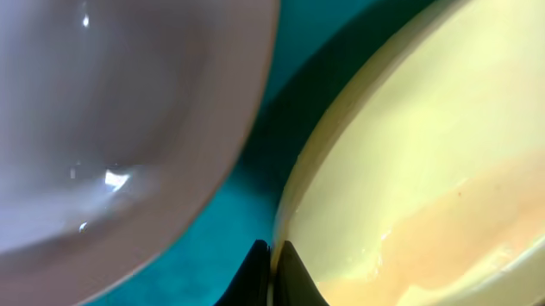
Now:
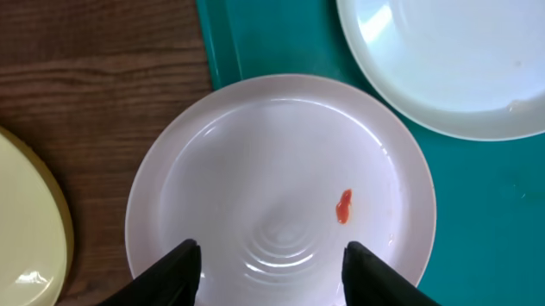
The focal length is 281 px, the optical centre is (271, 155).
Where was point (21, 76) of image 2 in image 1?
out of view
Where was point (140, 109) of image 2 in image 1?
out of view
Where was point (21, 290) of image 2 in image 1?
out of view
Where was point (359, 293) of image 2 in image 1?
on the gripper
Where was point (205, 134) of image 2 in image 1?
out of view
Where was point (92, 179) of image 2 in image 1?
out of view
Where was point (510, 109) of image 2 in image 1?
out of view
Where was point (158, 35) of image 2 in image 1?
out of view
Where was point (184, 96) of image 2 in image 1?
out of view
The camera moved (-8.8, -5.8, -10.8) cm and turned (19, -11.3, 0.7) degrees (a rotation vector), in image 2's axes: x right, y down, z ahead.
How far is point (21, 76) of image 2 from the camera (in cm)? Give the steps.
Match in image 1: out of view, so can't triangulate
Depth ~ 18.6 cm
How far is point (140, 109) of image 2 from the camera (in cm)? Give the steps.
Match in image 1: out of view, so can't triangulate
Depth ~ 18.9 cm
